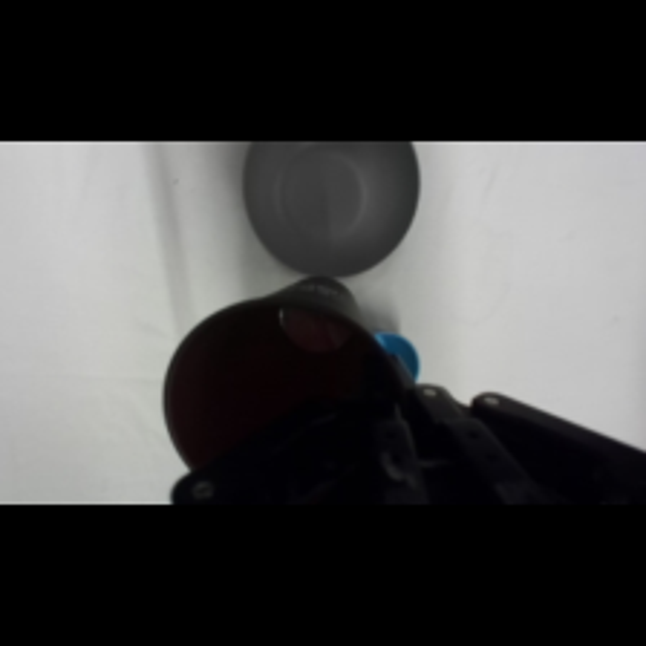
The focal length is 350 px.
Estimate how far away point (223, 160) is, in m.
0.381
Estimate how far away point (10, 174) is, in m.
0.361
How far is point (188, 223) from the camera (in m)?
0.390
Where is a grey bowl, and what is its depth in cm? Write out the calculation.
Position in the image: (330, 200)
Edges: (246, 209), (413, 209)
Size in pixels = 413 - 246 = 167 px
Physical size ≈ 17.4 cm
Depth = focal length * physical size / size in pixels = 350 * 17.4 / 167 = 36.5 cm
